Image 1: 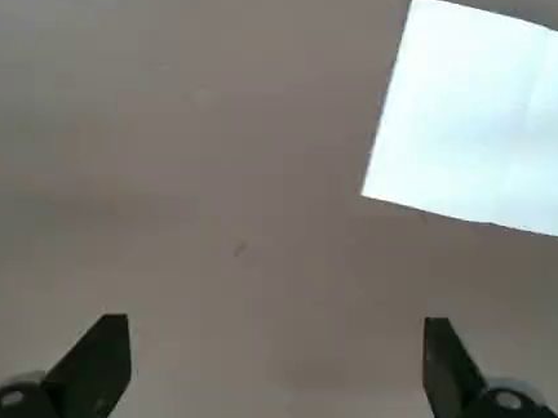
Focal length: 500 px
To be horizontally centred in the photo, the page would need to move left.
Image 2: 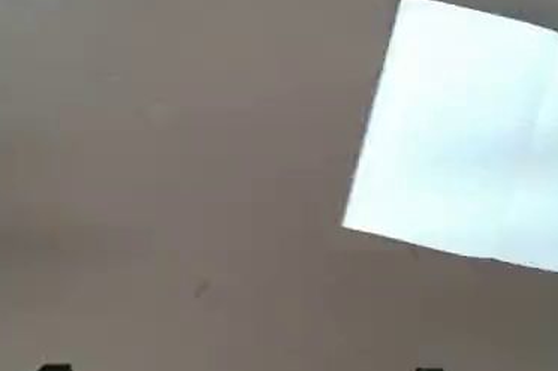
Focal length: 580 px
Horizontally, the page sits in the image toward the right.
